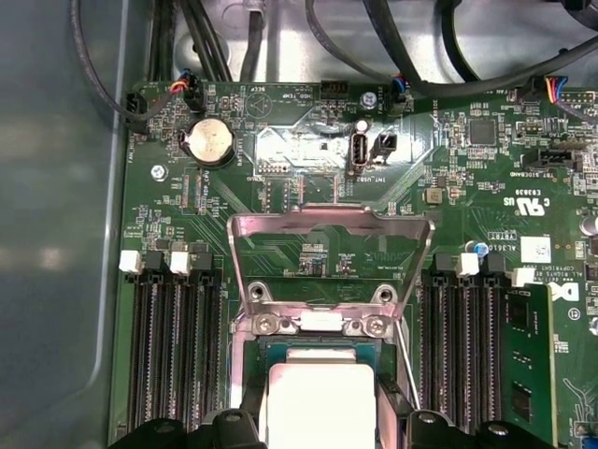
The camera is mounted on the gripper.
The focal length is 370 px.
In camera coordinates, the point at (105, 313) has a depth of 156 millimeters.
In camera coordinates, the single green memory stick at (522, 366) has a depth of 140 millimeters.
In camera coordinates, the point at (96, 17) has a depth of 148 millimeters.
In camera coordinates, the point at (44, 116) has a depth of 119 millimeters.
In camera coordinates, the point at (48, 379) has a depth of 124 millimeters.
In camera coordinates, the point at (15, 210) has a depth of 109 millimeters.
